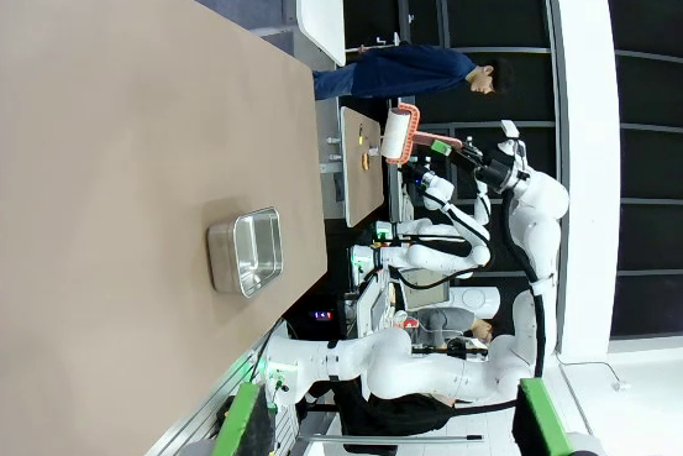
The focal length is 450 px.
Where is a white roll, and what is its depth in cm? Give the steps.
Location: (397, 126)
Edges: (390, 158), (400, 111)
Size in pixels = sqrt((400 - 390)^2 + (158 - 111)^2) = 48 px
True size: about 10.2 cm
Depth = focal length * true size / size in pixels = 450 * 10.2 / 48 = 95.6 cm
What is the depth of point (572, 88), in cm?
362.1
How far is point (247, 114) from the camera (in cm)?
78.6
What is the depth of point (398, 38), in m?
4.004
